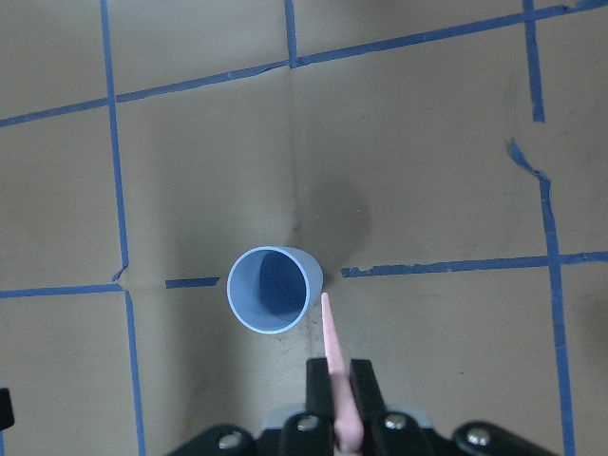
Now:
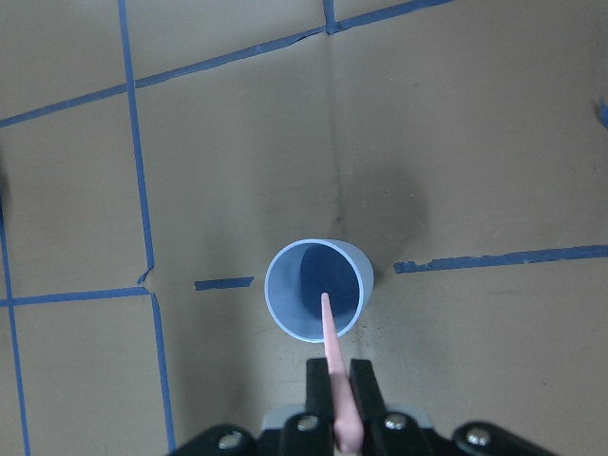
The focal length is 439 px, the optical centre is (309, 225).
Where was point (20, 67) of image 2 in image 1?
[5, 76]
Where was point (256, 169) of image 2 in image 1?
[225, 182]
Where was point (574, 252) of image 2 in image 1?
[487, 263]
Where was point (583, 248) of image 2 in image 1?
[495, 260]
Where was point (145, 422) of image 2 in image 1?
[115, 408]
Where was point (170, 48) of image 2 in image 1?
[149, 69]
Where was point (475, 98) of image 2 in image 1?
[412, 131]
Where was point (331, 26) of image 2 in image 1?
[293, 60]
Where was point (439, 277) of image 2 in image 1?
[378, 282]
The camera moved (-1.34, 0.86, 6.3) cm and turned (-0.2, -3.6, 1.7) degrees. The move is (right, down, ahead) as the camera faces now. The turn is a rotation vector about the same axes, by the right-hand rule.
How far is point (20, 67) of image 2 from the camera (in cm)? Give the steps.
In image 1: (5, 76)
Lens distortion: small
Corrected for the turn = (5, 76) rotated by (0.2, 3.6, -1.7) degrees = (40, 89)
Parallax in y = 89 - 67 = 22 px
Pixels from centre = 89 - 225 = -136 px
Depth = (focal length * move down - pixels from centre * move ahead) / parallax = (439 * 0.86 - (-136) * 6.3) / 22 = (377.54 - (-856.8)) / 22 = 1234.34 / 22 = 56.1 cm
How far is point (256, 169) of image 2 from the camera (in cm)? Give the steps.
In image 1: (225, 182)
Lens distortion: small
Corrected for the turn = (225, 182) rotated by (0.2, 3.6, -1.7) degrees = (252, 183)
Parallax in y = 183 - 169 = 14 px
Pixels from centre = 183 - 225 = -42 px
Depth = (focal length * move down - pixels from centre * move ahead) / parallax = (439 * 0.86 - (-42) * 6.3) / 14 = (377.54 - (-264.6)) / 14 = 642.14 / 14 = 45.9 cm
